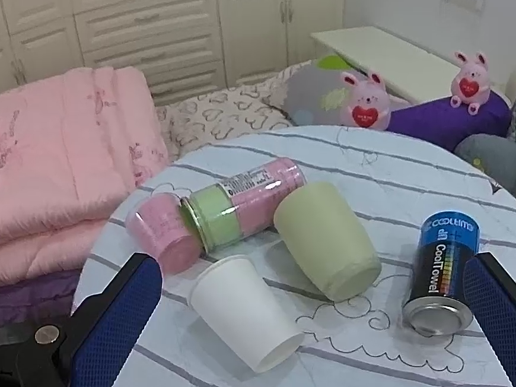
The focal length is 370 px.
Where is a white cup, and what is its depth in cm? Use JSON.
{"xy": [230, 294], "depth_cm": 27.5}
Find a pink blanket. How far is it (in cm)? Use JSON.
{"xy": [13, 195], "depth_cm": 65.7}
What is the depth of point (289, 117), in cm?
144.4
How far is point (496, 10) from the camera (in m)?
1.182
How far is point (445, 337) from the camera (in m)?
0.292
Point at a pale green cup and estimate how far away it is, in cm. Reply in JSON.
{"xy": [322, 232], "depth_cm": 33.1}
